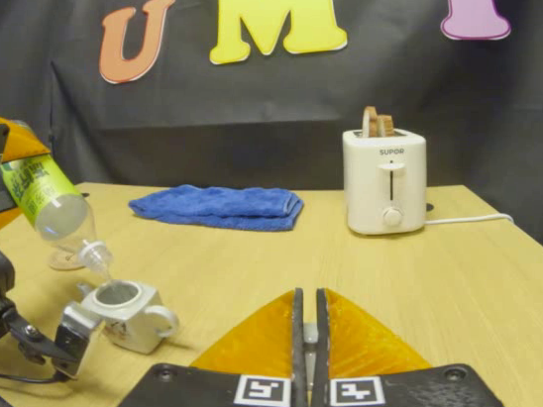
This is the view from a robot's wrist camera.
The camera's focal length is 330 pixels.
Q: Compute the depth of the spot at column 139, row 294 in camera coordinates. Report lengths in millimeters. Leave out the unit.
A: 251
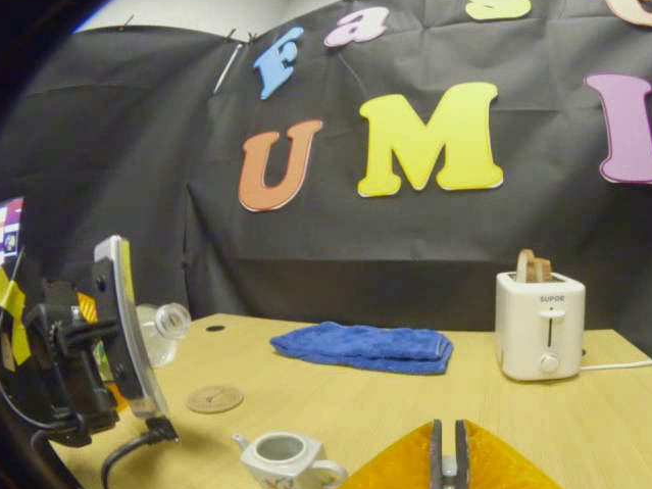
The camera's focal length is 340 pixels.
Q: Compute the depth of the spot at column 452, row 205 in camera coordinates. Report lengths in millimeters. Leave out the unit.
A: 679
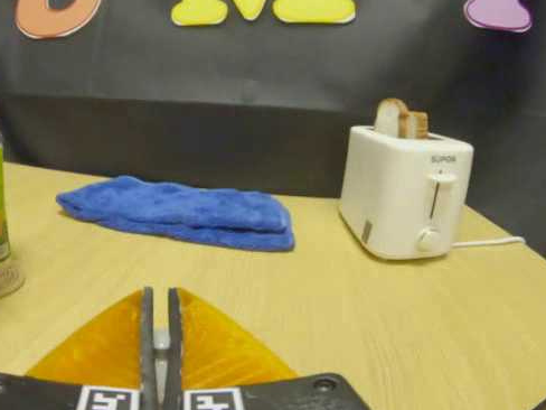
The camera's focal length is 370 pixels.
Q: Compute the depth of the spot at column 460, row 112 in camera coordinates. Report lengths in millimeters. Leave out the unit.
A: 588
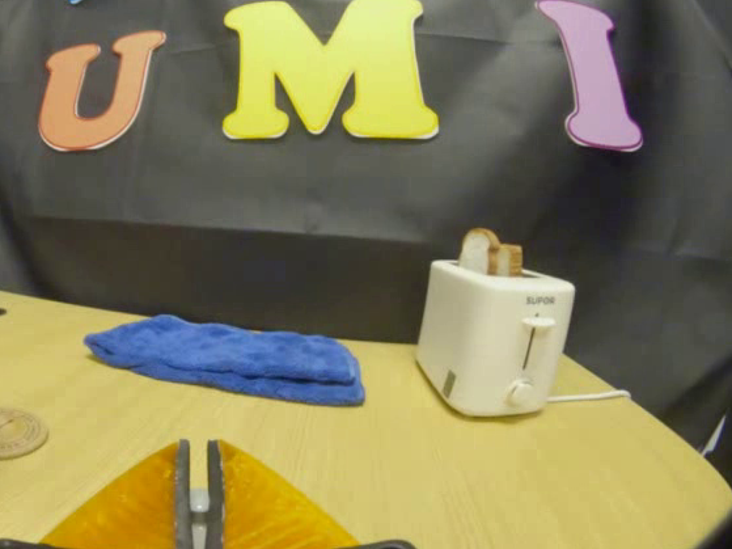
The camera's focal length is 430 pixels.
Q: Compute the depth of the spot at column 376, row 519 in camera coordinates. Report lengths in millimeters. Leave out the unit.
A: 255
